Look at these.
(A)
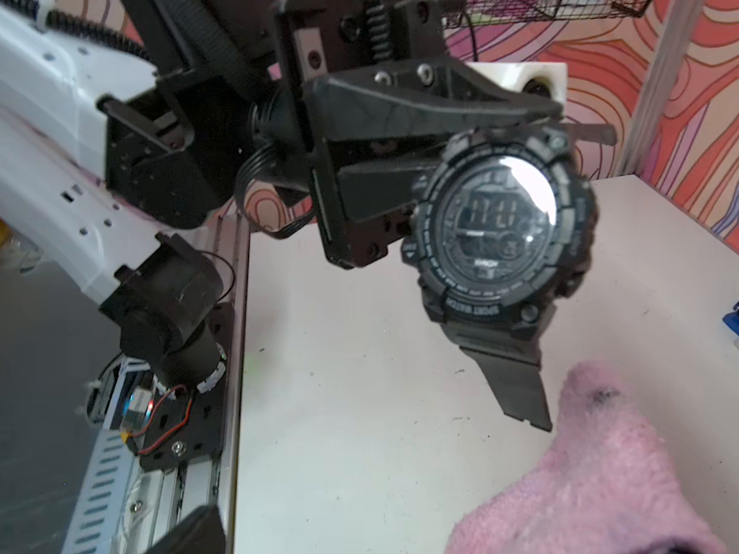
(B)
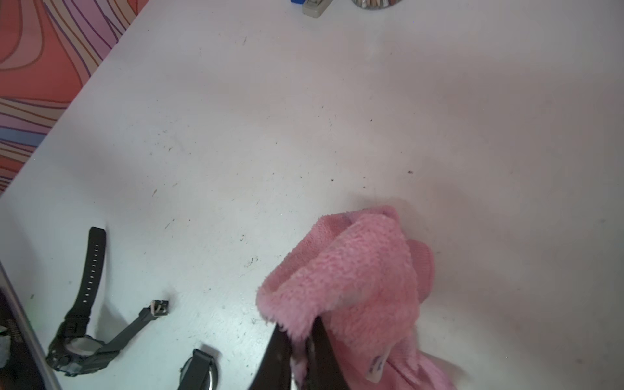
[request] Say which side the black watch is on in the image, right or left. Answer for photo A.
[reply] right
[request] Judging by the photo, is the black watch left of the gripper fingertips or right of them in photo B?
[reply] left
